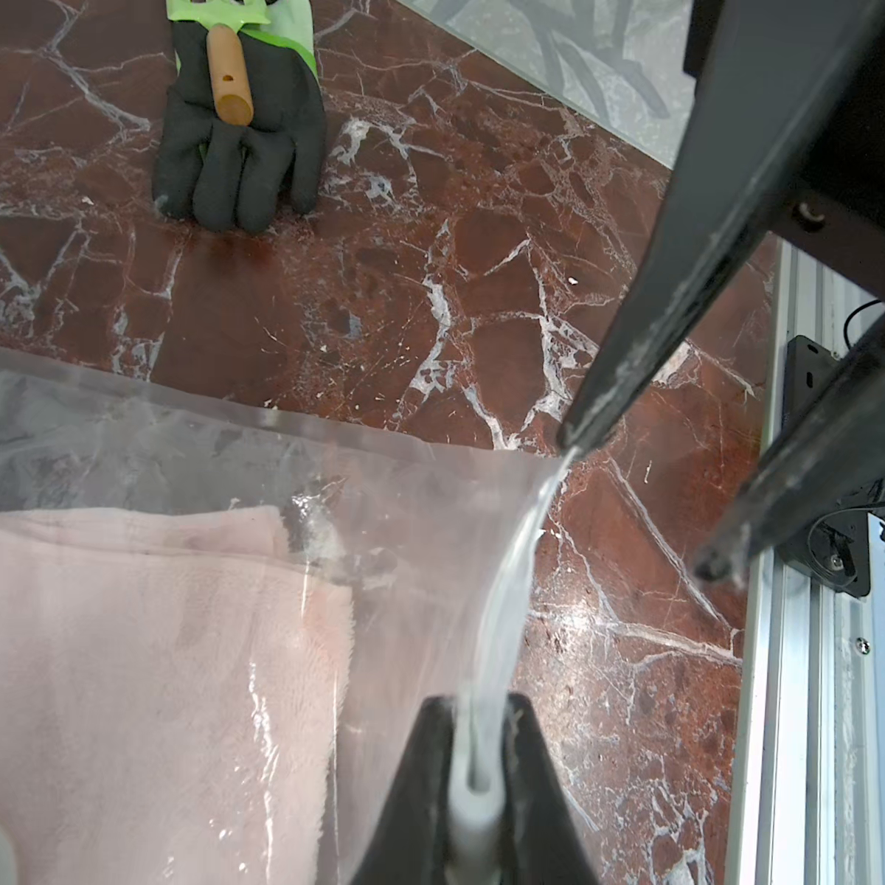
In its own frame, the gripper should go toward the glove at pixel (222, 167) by 15.6 centimeters to the left and 9.0 centimeters up.
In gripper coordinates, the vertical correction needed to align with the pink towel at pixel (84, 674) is 6.0 centimeters down.
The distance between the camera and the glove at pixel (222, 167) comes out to 30.3 centimeters.
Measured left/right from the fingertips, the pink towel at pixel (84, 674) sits 13.9 centimeters to the left.
